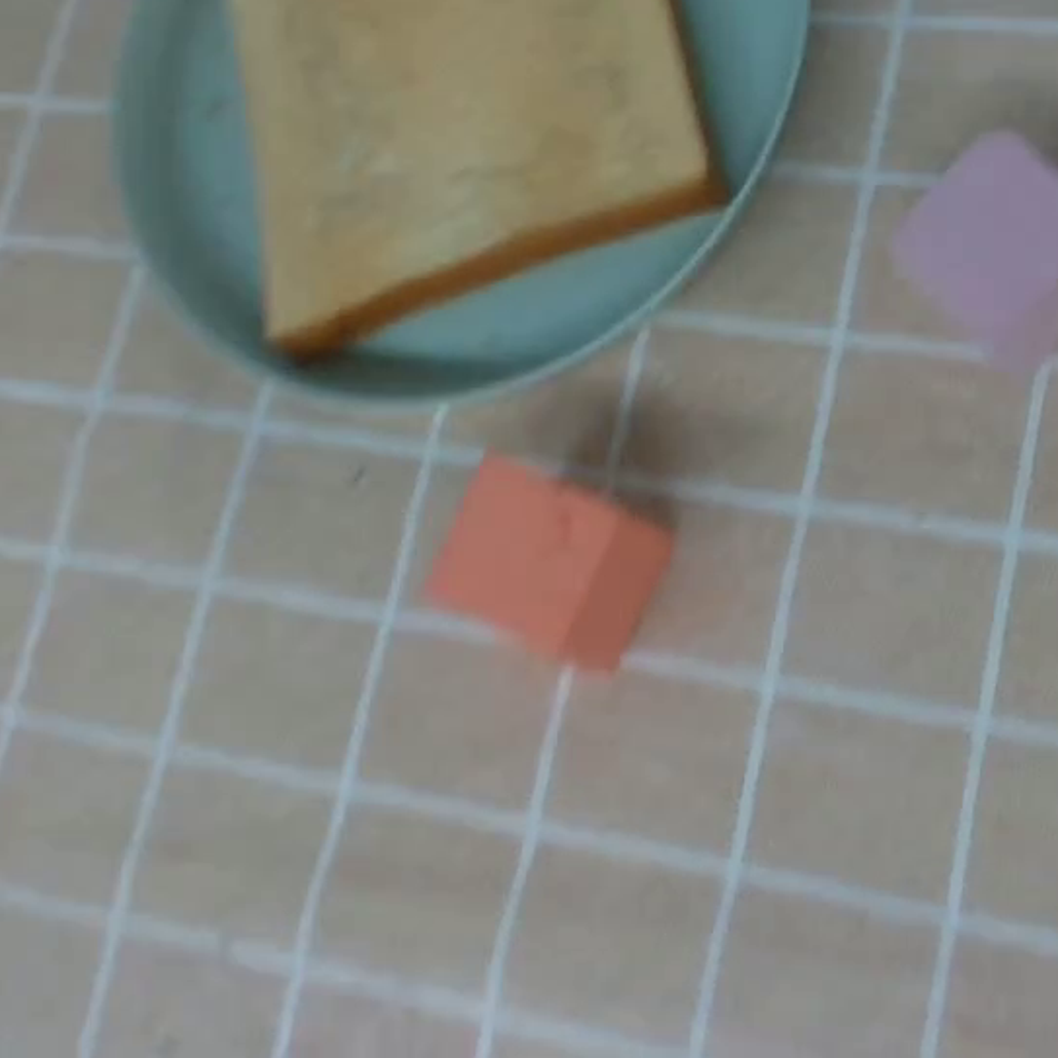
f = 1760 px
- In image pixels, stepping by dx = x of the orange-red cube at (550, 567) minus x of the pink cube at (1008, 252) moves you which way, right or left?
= left
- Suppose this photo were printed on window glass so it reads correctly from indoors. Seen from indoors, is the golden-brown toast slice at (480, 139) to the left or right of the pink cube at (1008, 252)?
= left
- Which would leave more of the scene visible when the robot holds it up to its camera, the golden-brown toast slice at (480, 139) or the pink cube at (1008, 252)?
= the pink cube
